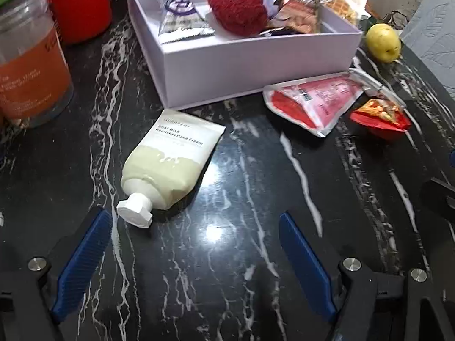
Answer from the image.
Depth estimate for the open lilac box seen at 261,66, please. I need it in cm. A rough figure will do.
21 cm
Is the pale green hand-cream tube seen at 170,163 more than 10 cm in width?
No
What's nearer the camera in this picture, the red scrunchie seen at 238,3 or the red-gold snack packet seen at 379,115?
The red-gold snack packet
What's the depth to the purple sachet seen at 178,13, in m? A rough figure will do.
0.28 m
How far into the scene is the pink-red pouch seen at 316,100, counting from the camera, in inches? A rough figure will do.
9 in
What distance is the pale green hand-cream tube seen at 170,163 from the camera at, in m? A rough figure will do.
0.17 m
